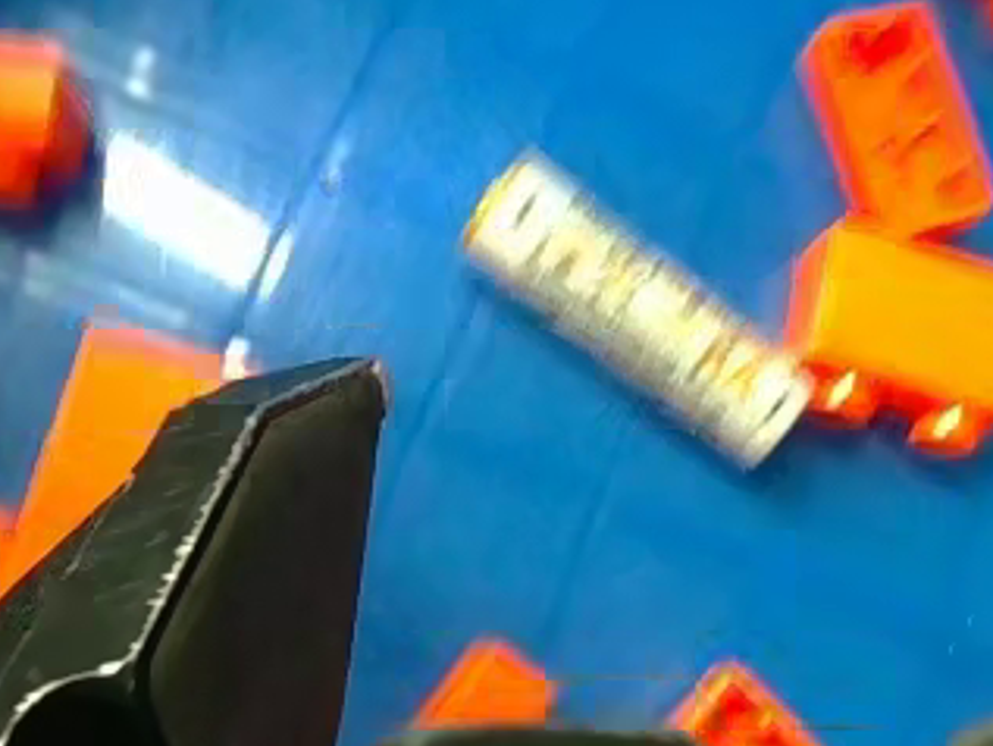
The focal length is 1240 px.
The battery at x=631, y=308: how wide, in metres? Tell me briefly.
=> The estimated width of the battery at x=631, y=308 is 0.016 m.
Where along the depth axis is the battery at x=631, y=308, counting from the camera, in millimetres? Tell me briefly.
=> The battery at x=631, y=308 appears at a camera distance of 159 mm.
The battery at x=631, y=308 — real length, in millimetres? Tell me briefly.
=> Lengthwise, the battery at x=631, y=308 comes in at around 50 mm.
